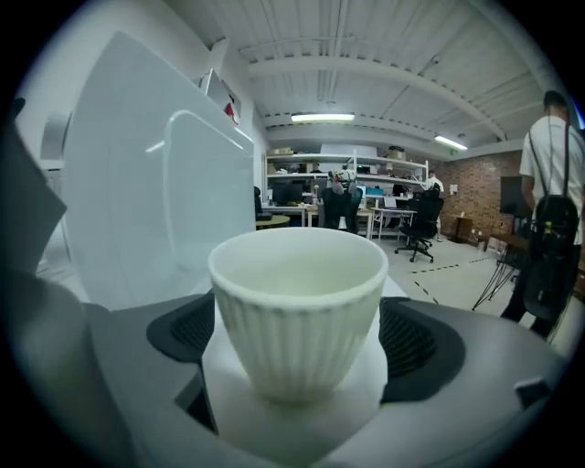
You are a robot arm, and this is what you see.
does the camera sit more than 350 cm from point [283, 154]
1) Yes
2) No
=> 2) No
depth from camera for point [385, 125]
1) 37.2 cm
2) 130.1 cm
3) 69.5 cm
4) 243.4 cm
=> 4) 243.4 cm
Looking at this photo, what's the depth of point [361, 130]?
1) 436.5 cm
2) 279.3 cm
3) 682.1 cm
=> 2) 279.3 cm
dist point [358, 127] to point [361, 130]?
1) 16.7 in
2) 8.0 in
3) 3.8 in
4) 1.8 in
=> 3) 3.8 in
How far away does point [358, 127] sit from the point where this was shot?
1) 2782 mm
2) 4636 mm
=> 1) 2782 mm
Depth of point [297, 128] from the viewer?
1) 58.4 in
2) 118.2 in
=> 2) 118.2 in
